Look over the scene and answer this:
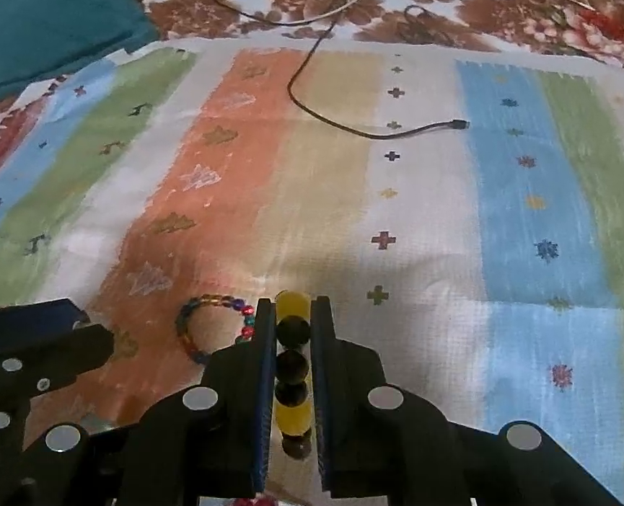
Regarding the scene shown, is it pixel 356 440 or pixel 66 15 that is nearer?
pixel 356 440

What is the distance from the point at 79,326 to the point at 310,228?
0.249 m

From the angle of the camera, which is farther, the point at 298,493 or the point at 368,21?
the point at 368,21

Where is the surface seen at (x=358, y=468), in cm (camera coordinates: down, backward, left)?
(3.8, -7.1, -0.8)

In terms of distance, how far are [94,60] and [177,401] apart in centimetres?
73.8

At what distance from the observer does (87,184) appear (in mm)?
445

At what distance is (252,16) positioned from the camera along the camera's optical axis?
0.686 metres

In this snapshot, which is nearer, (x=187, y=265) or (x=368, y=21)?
(x=187, y=265)

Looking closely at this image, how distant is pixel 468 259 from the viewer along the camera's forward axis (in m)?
0.345

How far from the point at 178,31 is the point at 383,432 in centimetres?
79.2

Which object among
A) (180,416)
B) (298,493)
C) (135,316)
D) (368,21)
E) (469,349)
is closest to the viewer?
(180,416)

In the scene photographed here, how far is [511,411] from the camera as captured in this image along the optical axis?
0.870 feet

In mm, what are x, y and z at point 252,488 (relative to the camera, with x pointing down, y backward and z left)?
(41, -69, 10)

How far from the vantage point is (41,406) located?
0.279m

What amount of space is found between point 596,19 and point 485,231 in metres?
0.573

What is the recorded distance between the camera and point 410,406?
7.9 centimetres

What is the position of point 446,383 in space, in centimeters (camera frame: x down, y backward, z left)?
(9.0, -28.5, -9.1)

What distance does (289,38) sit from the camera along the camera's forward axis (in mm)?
625

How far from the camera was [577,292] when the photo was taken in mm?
311

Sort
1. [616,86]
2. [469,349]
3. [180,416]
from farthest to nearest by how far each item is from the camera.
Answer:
[616,86], [469,349], [180,416]

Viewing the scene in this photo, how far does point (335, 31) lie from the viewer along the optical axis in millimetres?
632

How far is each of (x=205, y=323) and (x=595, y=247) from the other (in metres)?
0.338

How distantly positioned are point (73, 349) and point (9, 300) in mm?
295
